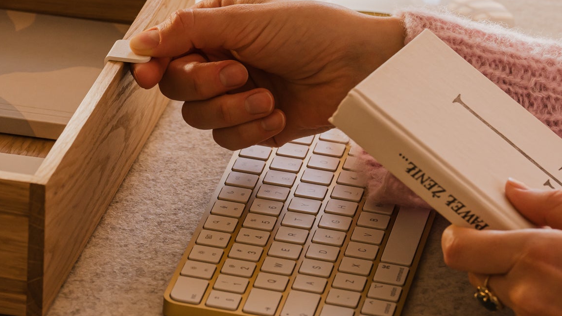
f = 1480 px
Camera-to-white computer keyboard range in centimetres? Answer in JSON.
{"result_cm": 72.4}
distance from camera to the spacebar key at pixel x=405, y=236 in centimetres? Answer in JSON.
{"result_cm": 73.5}
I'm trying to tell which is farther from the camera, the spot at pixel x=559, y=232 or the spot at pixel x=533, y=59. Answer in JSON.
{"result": "spot at pixel x=533, y=59"}
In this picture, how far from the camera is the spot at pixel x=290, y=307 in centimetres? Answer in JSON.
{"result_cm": 68.4}
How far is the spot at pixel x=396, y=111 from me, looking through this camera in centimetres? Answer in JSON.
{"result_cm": 65.4}
